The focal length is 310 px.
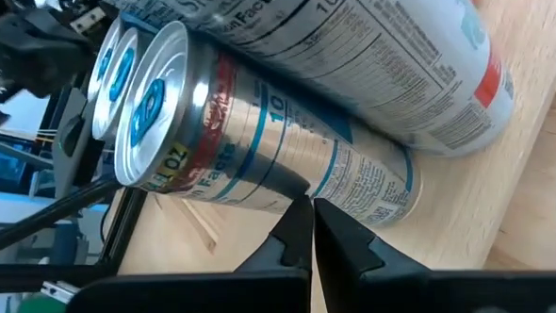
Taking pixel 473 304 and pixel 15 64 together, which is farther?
pixel 15 64

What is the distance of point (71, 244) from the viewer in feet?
8.88

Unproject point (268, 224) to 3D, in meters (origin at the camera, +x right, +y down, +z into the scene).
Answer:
(-0.008, 0.054, 0.244)

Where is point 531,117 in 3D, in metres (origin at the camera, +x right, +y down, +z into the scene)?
(0.114, -0.018, 0.132)

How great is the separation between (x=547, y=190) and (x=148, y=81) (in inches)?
7.88

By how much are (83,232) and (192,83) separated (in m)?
3.28

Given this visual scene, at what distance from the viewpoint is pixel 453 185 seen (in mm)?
148

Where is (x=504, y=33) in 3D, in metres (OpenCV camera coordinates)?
(0.114, -0.062, 0.148)

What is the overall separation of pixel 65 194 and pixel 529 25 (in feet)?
3.48

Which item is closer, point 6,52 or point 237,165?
point 237,165

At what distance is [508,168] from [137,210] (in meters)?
0.59

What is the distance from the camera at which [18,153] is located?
2.52 m

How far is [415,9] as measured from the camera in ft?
0.26

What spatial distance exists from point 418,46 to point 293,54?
1.43 inches

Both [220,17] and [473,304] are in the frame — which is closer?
[473,304]

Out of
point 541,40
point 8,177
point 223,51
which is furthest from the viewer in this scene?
point 8,177

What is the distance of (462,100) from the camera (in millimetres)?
108

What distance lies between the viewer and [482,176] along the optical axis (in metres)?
0.14

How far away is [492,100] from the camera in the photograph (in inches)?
4.65

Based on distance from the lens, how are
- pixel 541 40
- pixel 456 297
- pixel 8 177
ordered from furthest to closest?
pixel 8 177, pixel 541 40, pixel 456 297

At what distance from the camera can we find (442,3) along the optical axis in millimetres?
85

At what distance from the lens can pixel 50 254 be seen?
8.608 ft

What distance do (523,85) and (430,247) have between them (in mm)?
89
